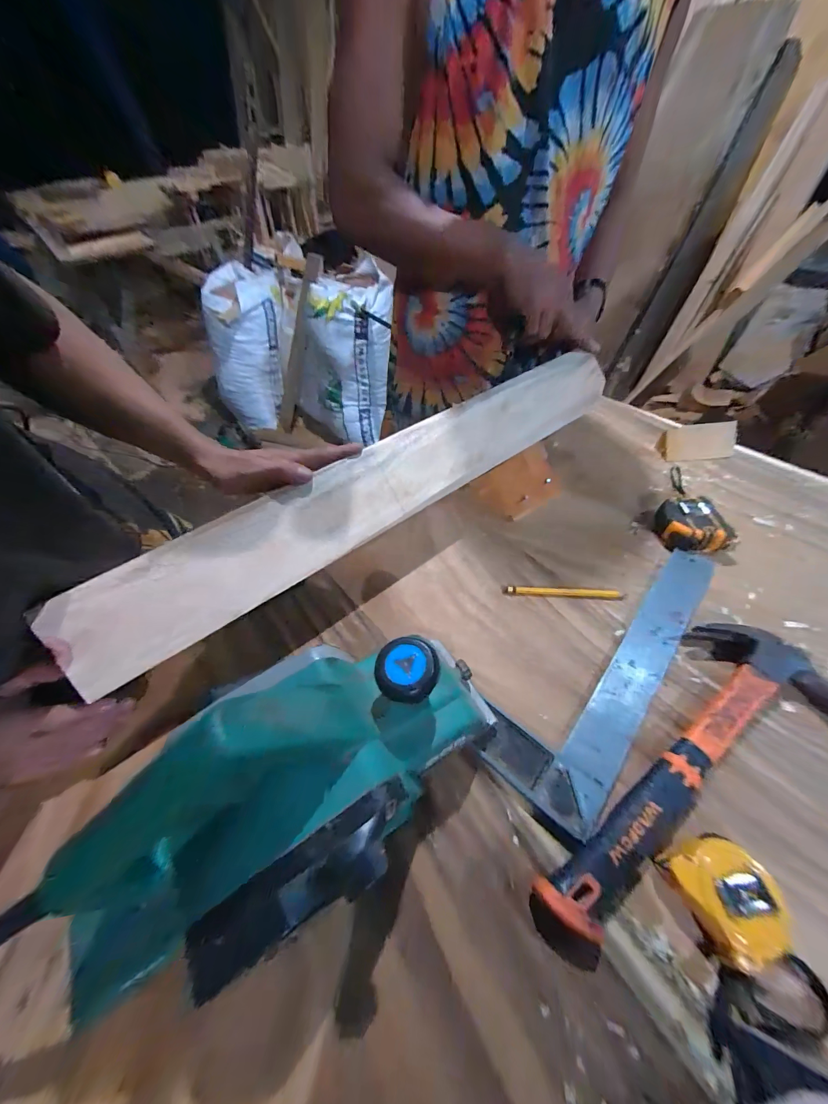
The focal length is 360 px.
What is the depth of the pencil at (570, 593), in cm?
42.4
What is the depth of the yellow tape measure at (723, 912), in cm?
24.6
